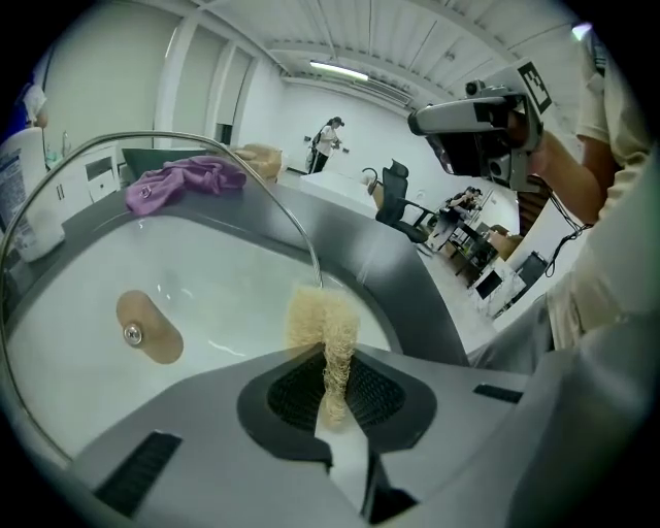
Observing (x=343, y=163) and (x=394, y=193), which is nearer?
(x=394, y=193)

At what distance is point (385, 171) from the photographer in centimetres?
156.0

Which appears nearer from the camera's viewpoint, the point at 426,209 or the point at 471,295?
the point at 426,209

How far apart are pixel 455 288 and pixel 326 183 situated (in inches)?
95.22

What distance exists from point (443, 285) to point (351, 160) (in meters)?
3.78

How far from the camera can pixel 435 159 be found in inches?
127.32

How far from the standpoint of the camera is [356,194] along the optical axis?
1468mm

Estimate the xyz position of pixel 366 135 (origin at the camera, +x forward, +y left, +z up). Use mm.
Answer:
(3274, -968, 3347)

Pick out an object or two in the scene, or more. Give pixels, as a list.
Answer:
- lid (226, 257)
- knob (147, 328)
- purple cloth (182, 182)
- scrubber (322, 320)

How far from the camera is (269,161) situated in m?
2.06

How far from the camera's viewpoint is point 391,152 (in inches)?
134.33

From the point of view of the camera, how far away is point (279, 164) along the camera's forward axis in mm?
2380

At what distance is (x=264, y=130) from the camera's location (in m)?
3.13

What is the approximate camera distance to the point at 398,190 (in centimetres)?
169.6

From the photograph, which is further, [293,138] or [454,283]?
[293,138]

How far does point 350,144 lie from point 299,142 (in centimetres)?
140.2

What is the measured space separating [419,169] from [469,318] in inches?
153.18

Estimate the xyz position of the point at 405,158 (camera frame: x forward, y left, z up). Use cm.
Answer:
(342.6, -204.8, 285.4)
